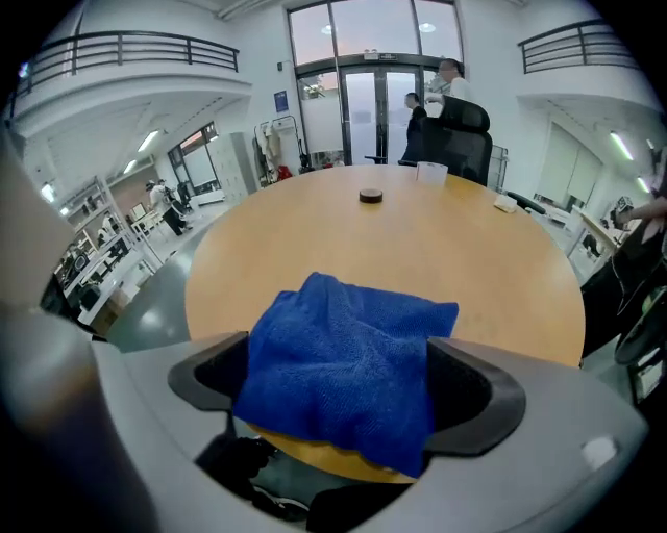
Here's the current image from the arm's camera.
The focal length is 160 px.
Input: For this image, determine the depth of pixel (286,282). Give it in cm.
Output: about 19.3cm
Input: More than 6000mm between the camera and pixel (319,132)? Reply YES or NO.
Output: NO
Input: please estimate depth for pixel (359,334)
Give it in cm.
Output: about 12.5cm
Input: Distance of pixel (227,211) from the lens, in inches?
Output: about 16.8in
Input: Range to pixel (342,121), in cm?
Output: about 268.9cm
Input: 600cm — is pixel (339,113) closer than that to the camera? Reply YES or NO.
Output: YES
